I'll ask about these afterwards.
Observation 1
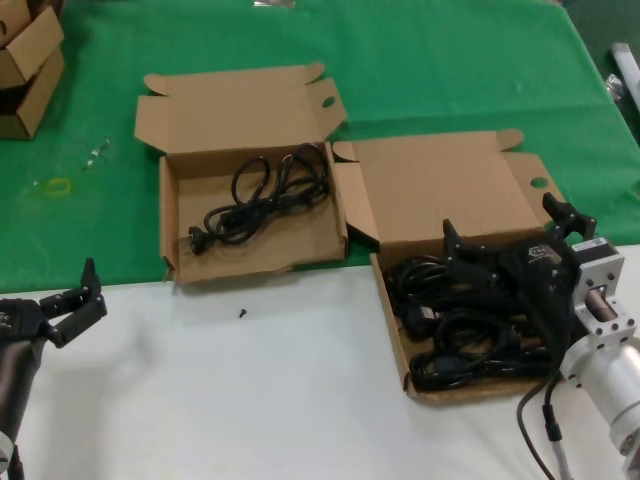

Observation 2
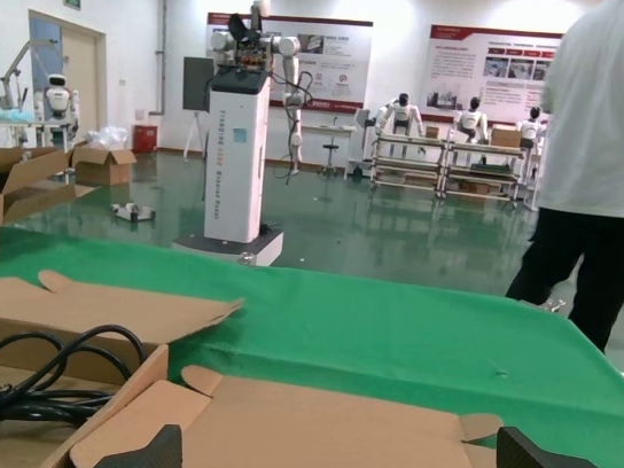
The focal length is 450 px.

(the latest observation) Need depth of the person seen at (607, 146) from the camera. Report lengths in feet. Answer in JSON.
{"answer_ft": 4.7}

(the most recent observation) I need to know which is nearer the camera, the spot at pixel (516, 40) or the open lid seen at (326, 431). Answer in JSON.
{"answer": "open lid seen at (326, 431)"}

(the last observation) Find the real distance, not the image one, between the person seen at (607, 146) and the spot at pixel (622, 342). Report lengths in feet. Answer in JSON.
{"answer_ft": 5.6}

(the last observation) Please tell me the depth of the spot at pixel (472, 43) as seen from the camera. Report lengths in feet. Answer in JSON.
{"answer_ft": 20.9}

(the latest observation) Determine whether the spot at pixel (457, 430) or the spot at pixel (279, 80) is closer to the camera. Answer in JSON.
{"answer": "spot at pixel (457, 430)"}

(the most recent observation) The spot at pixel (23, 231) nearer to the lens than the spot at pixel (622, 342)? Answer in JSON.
{"answer": true}

